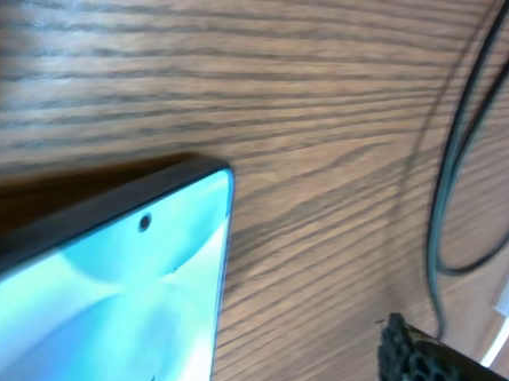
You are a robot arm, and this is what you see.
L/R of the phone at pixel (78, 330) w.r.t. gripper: left
